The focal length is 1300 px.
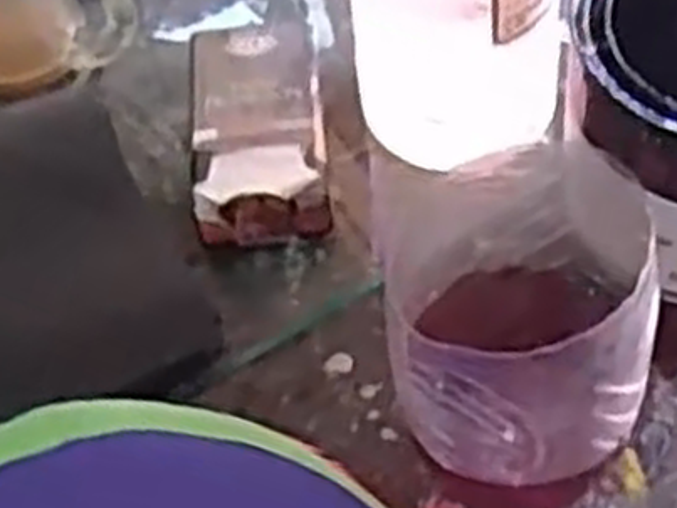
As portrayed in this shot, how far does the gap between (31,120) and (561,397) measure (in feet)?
0.835

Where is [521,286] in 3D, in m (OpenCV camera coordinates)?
(0.069, 0.012, 0.487)

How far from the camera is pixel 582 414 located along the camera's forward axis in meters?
0.401

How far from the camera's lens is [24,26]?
0.606 meters

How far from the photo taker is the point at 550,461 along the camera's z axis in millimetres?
419

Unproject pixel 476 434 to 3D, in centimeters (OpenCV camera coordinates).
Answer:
(4.4, 5.7, 41.1)

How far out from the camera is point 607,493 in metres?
0.475

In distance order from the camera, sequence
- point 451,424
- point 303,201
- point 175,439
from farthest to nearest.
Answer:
point 303,201
point 175,439
point 451,424

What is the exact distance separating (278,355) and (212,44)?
5.53 inches

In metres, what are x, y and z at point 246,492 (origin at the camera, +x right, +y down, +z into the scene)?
(-0.032, 0.084, 0.465)

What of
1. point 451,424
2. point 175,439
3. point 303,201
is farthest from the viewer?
point 303,201

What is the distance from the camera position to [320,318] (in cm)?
53.3

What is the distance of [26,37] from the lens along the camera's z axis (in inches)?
23.85

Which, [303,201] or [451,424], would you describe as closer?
[451,424]

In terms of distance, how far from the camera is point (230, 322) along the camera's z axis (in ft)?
1.745

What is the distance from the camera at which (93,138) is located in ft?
1.773

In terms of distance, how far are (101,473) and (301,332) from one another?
104mm

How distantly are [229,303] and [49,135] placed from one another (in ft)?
0.317

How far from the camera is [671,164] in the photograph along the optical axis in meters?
0.406

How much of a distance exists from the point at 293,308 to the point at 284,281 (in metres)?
0.012

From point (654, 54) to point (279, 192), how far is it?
15.4 centimetres
